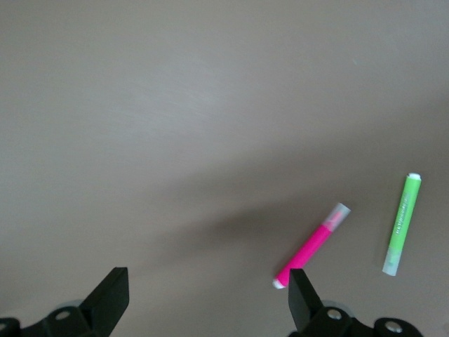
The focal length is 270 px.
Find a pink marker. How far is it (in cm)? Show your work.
Pixel: (312, 248)
Opposite edges: (276, 287), (345, 206)
Apparent size = sqrt((345 - 276)^2 + (287 - 206)^2) = 106 px
Physical size: about 13.5 cm
Depth = focal length * physical size / apparent size = 270 * 13.5 / 106 = 34.4 cm
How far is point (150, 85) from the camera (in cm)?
30.9
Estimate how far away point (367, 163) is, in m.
0.334
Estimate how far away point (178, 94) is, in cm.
31.2
